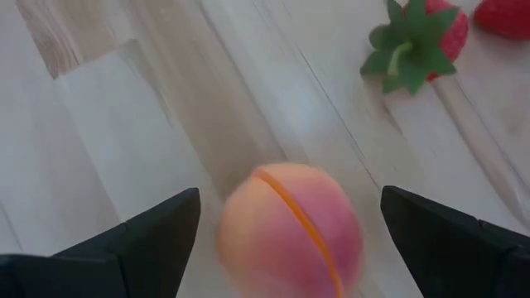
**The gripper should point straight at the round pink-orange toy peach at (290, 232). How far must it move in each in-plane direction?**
0.2 centimeters left and 0.3 centimeters down, roughly.

